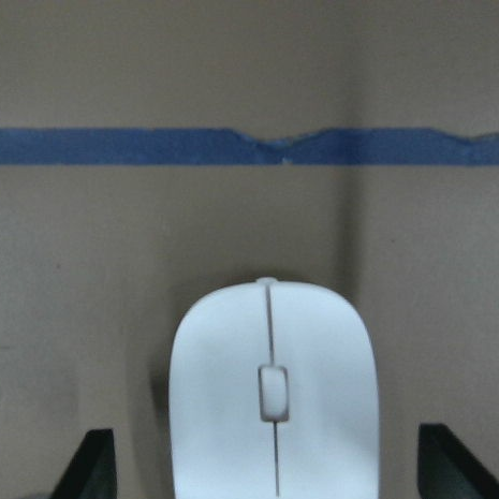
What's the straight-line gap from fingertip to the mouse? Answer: 3.4 cm
